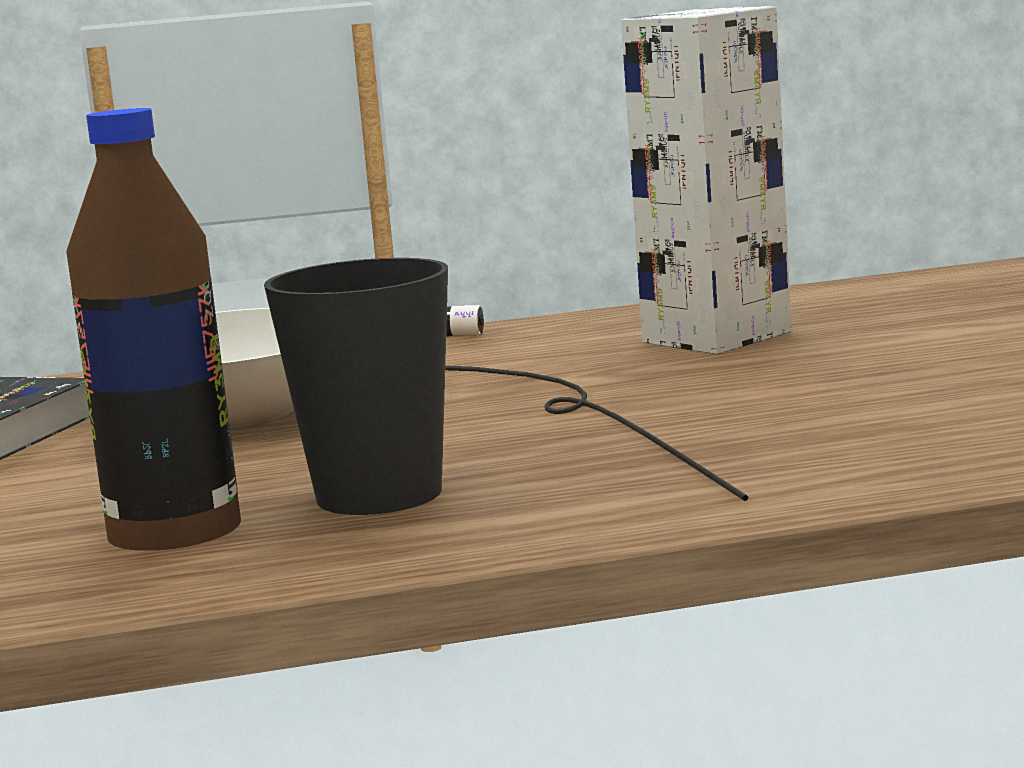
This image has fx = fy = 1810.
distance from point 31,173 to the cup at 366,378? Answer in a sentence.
The Euclidean distance from point 31,173 to the cup at 366,378 measures 337.0 centimetres.
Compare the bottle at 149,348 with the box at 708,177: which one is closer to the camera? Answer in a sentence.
Between the bottle at 149,348 and the box at 708,177, the one closer to the camera is the bottle.
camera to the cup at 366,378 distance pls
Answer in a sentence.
Seen from the camera, the cup at 366,378 lies at a depth of 86.1 centimetres.
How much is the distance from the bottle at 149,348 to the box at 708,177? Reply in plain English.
Straight-line distance, the bottle at 149,348 to the box at 708,177: 42.5 centimetres.
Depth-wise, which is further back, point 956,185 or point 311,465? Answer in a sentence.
Between point 956,185 and point 311,465, the one lying at greater depth is point 956,185.
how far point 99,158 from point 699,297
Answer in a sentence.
A straight line from point 99,158 to point 699,297 would be 44.5 centimetres long.
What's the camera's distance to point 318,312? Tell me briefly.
The camera's distance to point 318,312 comes out to 85.2 centimetres.
